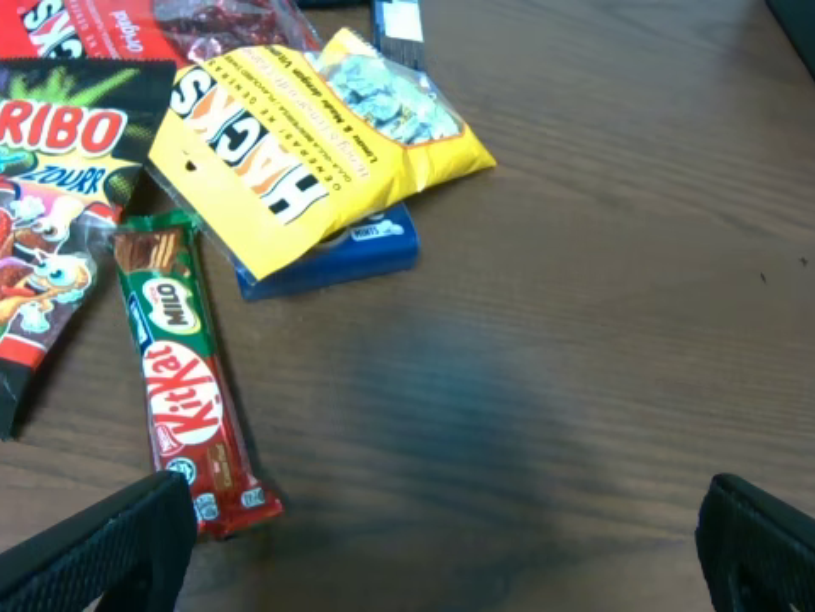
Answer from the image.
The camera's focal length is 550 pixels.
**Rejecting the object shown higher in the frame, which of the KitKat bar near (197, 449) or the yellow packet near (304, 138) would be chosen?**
The KitKat bar.

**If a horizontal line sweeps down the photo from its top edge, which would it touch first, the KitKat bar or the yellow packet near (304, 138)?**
The yellow packet.

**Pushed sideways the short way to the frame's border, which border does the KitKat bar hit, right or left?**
Left.

